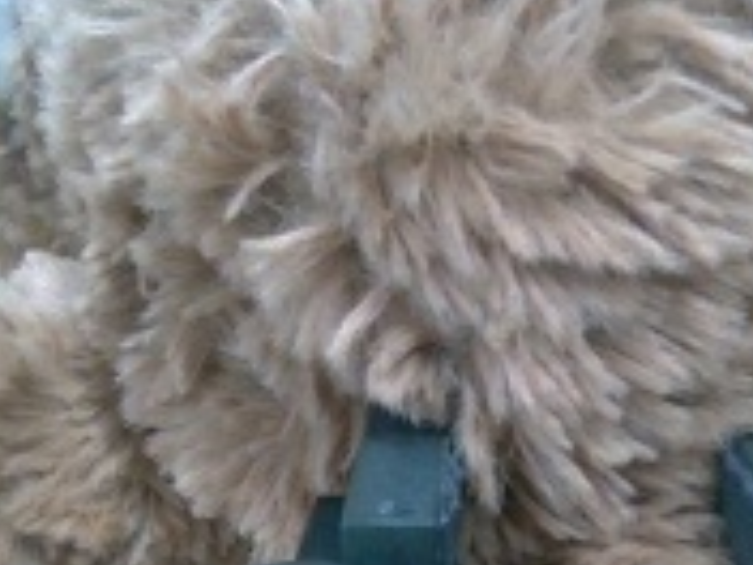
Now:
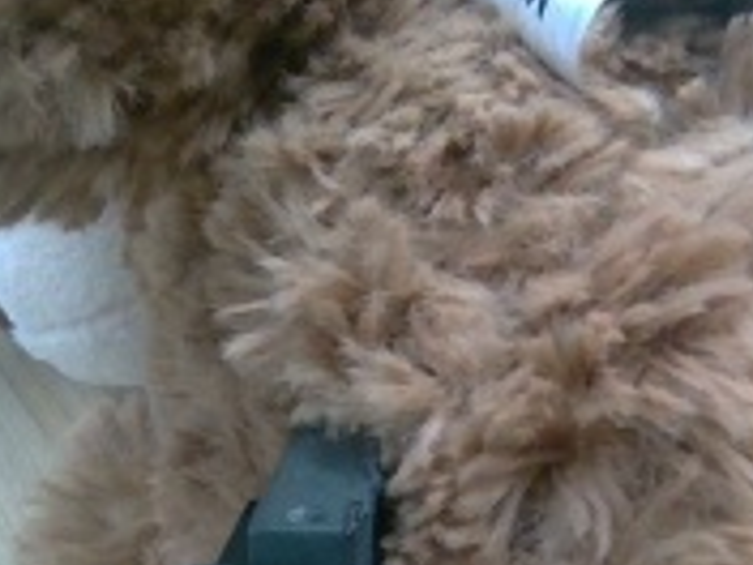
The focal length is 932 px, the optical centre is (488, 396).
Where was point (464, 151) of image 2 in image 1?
out of view
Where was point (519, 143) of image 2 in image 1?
out of view
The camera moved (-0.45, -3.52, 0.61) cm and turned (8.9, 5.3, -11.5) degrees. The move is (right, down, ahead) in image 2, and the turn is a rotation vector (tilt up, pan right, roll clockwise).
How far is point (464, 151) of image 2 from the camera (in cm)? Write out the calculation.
Match in image 1: out of view, so can't triangulate
Estimated depth ~ 9.5 cm
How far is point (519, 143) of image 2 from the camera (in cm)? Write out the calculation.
Match in image 1: out of view, so can't triangulate
Estimated depth ~ 9.4 cm
